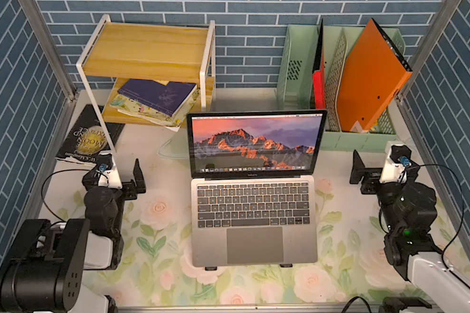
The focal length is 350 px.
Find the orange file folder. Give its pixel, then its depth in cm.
(375, 67), 85.1 cm
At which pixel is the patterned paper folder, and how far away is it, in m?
(340, 51), 1.060 m
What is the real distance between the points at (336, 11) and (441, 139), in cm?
50.6
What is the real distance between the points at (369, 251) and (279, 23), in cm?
68.1
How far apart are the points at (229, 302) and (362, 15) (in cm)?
87.1
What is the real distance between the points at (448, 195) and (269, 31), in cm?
72.3
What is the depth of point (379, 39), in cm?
93.4
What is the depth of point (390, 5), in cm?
101.9
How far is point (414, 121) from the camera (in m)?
1.216
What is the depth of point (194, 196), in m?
0.852
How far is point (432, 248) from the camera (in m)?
0.633
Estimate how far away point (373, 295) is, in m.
0.815
